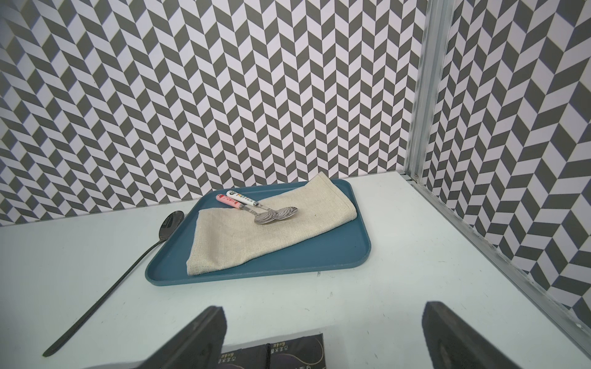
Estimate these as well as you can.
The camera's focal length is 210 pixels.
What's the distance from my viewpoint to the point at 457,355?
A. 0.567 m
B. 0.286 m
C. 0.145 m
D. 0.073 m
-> D.
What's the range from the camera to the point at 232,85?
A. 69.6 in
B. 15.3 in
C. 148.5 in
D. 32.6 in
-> B.
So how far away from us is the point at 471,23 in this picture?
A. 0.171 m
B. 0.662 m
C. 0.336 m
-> C.
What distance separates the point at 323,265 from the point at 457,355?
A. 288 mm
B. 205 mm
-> B.
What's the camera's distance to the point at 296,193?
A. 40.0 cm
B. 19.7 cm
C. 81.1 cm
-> A.
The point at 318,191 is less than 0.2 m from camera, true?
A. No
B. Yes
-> A.
